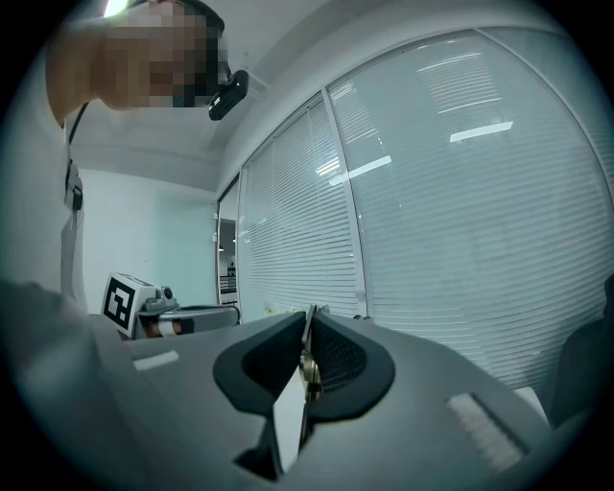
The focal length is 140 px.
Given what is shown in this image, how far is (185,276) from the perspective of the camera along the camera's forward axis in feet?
5.059

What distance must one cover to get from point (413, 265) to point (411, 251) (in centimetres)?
4.3

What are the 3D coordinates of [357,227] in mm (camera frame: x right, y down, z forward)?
(184, -53, 518)

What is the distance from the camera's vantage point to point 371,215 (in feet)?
1.612

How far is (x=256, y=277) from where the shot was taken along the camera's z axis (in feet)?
3.285

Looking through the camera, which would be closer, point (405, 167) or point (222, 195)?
point (405, 167)

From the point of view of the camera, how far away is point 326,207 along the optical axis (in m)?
0.644

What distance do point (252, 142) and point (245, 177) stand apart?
1.256 ft

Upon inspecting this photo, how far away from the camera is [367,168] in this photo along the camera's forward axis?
1.658 ft

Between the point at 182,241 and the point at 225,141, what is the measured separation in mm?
1875

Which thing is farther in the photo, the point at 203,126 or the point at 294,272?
the point at 203,126

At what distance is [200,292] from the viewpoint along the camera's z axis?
1.635m

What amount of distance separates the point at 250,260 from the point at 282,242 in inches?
15.96

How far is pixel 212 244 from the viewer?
6.234 ft

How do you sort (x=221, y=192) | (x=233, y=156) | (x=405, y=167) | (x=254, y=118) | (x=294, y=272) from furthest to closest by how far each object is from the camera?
(x=221, y=192), (x=233, y=156), (x=254, y=118), (x=294, y=272), (x=405, y=167)

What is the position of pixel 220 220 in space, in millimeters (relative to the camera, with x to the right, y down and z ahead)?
(-1369, -345, 2057)

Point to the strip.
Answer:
(291, 411)

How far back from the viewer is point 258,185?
111.2cm
